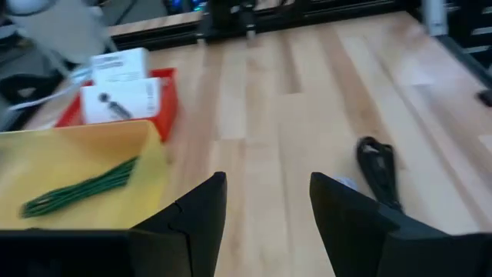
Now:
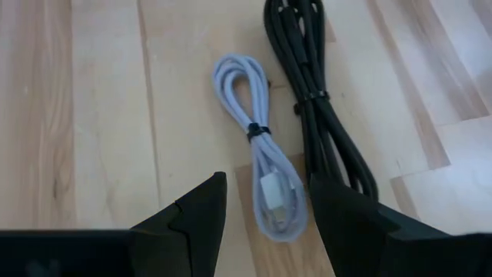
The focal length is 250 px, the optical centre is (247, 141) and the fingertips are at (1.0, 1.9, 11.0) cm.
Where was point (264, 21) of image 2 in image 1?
[355, 158]
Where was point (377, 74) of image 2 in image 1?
[442, 193]
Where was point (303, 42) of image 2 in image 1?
[382, 172]
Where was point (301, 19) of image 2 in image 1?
[380, 157]
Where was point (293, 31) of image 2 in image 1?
[374, 165]
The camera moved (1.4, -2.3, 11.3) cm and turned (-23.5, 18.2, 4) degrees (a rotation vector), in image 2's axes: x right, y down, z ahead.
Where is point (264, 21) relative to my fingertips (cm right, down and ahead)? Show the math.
Match in image 1: (355, 158)
Lens distortion: small
Corrected for the turn = (355, 158) rotated by (23.5, -18.2, -4) degrees = (270, 49)
Disparity in y = 49 − 21 = 28 px
Pixels from centre = 49 − 141 = -92 px
Depth = (focal length × move down − pixels from centre × move ahead) ÷ disparity = (250 × (-2.3) − (-92) × 11.3) ÷ 28 = (-575 − (-1039.6)) ÷ 28 = 464.6 ÷ 28 = 16.6 cm
Right of the camera = (x − centre x) × depth ÷ focal length = (264 − 247) × 16.6 ÷ 250 = 1.1 cm
Down from the camera = (y − centre y) × depth ÷ focal length = (21 − 141) × 16.6 ÷ 250 = -8.0 cm
Offset = (right, down, depth) − fingertips = (1.1, -8.0, 16.6) − (1.0, 1.9, 11.0) = (0.1, -9.9, 5.6) cm
Would the fingertips close on that exact spot? no
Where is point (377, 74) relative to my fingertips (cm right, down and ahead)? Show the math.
Match in image 1: (442, 193)
Lens distortion: small
Corrected for the turn = (442, 193) rotated by (23.5, -18.2, -4) degrees = (337, 79)
Disparity in x = 337 − 377 = -40 px
Pixels from centre = 337 − 247 = 90 px
Depth = (focal length × move right − pixels from centre × move ahead) ÷ disparity = (250 × 1.4 − 90 × 11.3) ÷ (-40) = (350 − 1017) ÷ (-40) = -667 ÷ (-40) = 16.7 cm
Right of the camera = (x − centre x) × depth ÷ focal length = (377 − 247) × 16.7 ÷ 250 = 8.7 cm
Down from the camera = (y − centre y) × depth ÷ focal length = (74 − 141) × 16.7 ÷ 250 = -4.5 cm
Offset = (right, down, depth) − fingertips = (8.7, -4.5, 16.7) − (1.0, 1.9, 11.0) = (7.7, -6.4, 5.7) cm
Would the fingertips close on that exact spot? no
